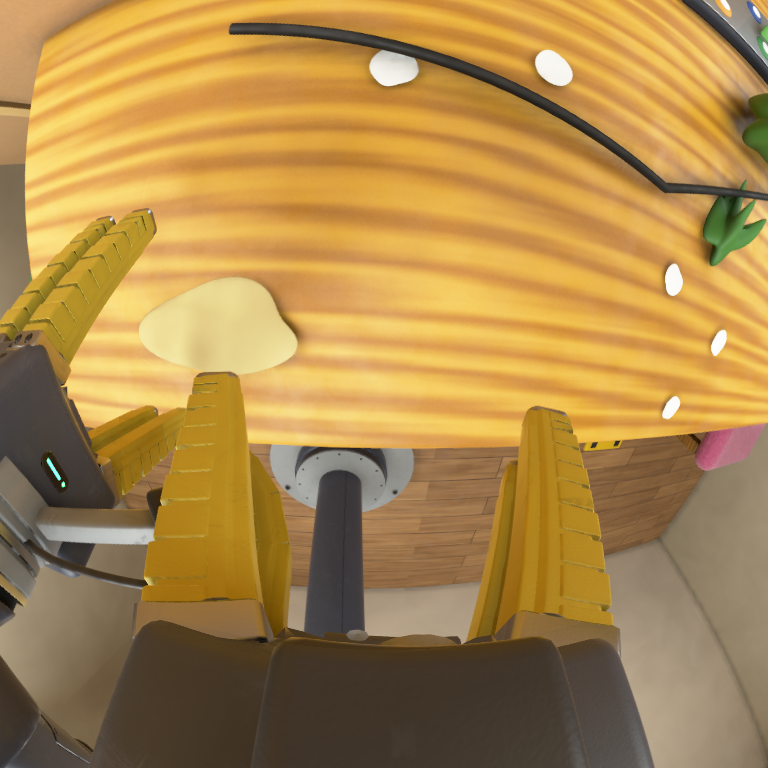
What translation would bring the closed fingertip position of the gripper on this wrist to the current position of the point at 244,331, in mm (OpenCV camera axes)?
(-105, -61, 95)

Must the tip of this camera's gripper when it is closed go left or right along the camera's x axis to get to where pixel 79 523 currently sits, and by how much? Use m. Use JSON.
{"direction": "left", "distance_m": 0.095}

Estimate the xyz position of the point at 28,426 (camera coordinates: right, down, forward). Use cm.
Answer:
(-12.3, 1.5, 7.0)

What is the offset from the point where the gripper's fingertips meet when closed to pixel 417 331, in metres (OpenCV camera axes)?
(0.027, -0.061, 0.111)

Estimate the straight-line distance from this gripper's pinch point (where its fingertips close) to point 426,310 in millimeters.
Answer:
133

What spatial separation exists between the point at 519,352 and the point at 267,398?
217mm

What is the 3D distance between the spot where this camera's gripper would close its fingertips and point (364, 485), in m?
1.053

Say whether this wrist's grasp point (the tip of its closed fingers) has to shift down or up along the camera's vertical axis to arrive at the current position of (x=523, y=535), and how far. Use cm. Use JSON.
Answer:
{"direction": "down", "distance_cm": 1.7}

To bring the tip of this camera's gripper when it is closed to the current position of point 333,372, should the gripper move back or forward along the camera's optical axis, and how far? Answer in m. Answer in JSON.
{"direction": "forward", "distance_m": 0.123}

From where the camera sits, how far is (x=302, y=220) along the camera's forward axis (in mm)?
212

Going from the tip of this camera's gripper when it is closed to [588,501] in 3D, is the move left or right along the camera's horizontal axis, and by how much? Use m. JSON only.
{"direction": "right", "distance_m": 0.061}

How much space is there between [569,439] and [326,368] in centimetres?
19.5

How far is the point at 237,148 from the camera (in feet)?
0.595

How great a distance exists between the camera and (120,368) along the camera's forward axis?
25.2 centimetres

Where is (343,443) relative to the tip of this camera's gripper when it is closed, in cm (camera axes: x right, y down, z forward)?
(-3.6, 3.3, 15.8)

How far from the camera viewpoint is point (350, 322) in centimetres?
25.0

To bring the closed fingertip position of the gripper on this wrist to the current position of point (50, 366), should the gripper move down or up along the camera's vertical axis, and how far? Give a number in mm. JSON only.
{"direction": "up", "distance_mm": 28}

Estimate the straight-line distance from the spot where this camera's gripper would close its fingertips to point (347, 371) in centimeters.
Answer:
13.0

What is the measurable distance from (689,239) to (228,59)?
0.434 m

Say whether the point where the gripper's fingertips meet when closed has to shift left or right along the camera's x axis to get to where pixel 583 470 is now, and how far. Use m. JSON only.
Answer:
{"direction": "right", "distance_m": 0.067}
